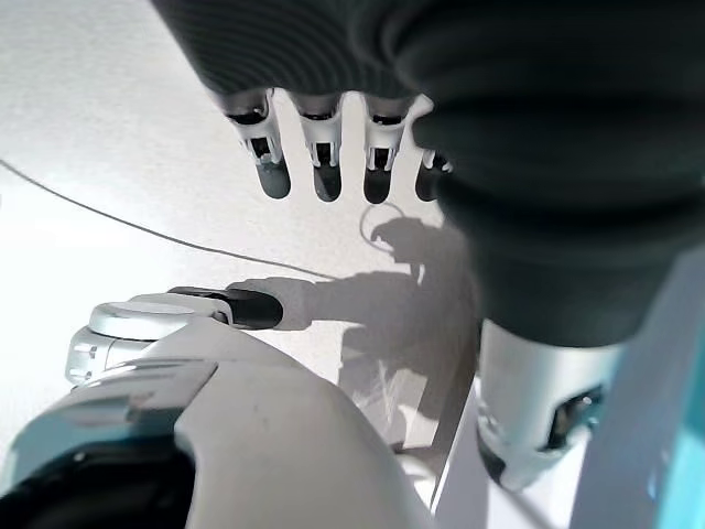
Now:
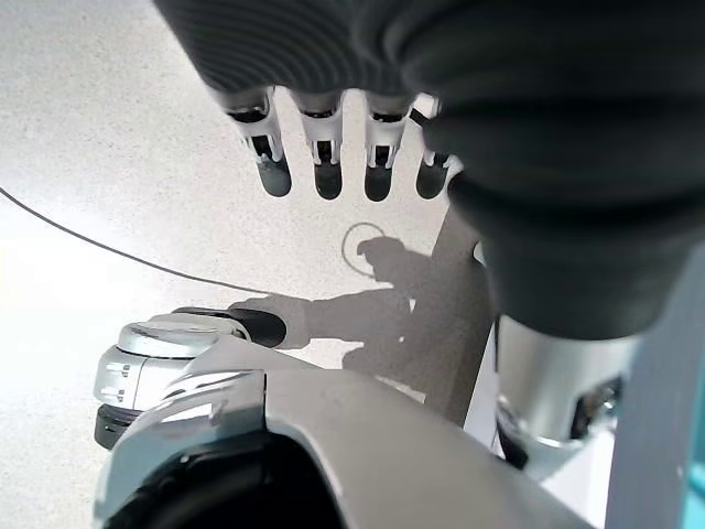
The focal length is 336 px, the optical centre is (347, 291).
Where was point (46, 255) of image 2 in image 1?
[39, 235]
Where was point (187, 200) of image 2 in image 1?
[180, 177]
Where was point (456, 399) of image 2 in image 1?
[460, 383]
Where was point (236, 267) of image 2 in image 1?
[232, 247]
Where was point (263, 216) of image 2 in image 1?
[259, 194]
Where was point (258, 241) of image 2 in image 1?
[254, 221]
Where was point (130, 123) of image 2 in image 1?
[119, 97]
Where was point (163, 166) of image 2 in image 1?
[154, 143]
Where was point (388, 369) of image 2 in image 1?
[389, 353]
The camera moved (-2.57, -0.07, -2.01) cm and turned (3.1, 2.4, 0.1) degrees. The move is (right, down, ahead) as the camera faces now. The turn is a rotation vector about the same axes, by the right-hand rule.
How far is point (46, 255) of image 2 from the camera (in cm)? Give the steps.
Match in image 1: (39, 235)
Lens distortion: small
Corrected for the turn = (39, 235) rotated by (-3.1, -2.4, -0.1) degrees = (15, 252)
Disparity in x = 15 - 46 = -31 px
Pixels from centre = 15 - 347 = -332 px
Depth = (focal length * move right - pixels from centre * move ahead) / disparity = (336 * (-2.57) - (-332) * (-2.01)) / (-31) = (-863.52 - 667.32) / (-31) = -1530.84 / (-31) = 49.4 cm
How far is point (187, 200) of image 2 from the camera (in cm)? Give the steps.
Match in image 1: (180, 177)
Lens distortion: small
Corrected for the turn = (180, 177) rotated by (-3.1, -2.4, -0.1) degrees = (165, 195)
Disparity in x = 165 - 187 = -22 px
Pixels from centre = 165 - 347 = -182 px
Depth = (focal length * move right - pixels from centre * move ahead) / disparity = (336 * (-2.57) - (-182) * (-2.01)) / (-22) = (-863.52 - 365.82) / (-22) = -1229.34 / (-22) = 55.9 cm
